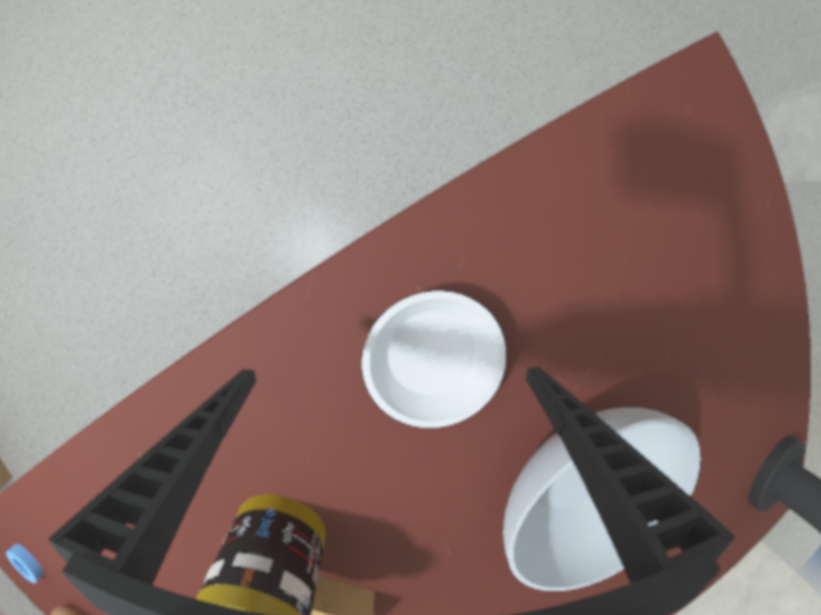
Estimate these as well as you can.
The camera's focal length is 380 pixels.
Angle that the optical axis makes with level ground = 78°
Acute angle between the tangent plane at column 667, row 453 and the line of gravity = 23°
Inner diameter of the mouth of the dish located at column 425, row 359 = 6.3 cm
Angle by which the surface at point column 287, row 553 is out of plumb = 0°
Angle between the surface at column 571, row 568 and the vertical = 12°
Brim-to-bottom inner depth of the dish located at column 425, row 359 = 1.4 cm
